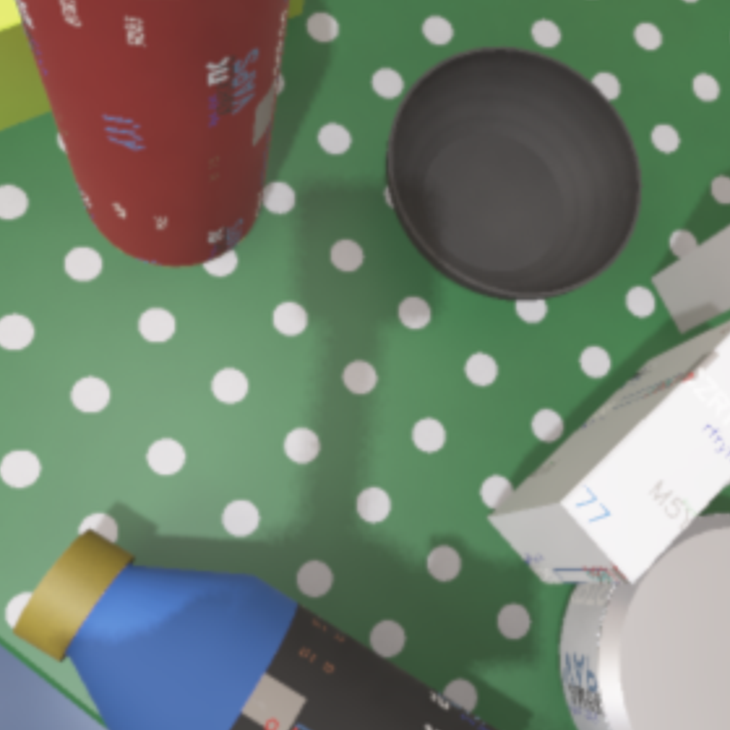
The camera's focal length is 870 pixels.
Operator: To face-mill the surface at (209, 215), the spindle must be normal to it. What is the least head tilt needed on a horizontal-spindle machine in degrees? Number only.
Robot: 0
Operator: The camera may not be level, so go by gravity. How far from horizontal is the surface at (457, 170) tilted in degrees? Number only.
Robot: 0
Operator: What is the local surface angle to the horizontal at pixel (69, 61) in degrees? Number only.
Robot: 90
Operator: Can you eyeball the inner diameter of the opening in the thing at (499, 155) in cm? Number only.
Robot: 7.8
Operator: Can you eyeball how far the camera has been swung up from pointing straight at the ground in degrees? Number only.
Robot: 17
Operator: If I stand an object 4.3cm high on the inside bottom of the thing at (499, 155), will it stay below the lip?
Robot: No.
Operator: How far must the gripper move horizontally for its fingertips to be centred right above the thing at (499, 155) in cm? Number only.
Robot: 16.6
